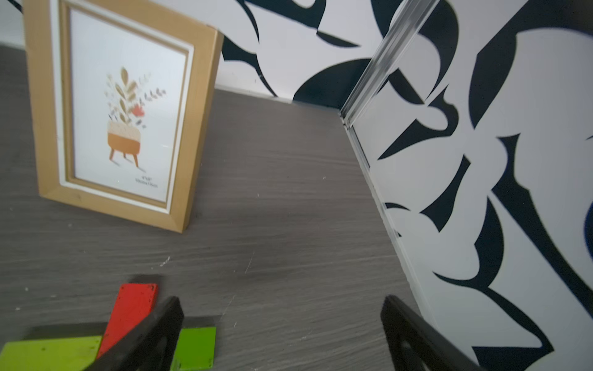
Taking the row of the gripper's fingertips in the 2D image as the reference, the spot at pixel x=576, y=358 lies below it.
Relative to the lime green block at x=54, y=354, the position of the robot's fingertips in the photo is higher.
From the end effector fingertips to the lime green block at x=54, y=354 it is 7.9 inches.
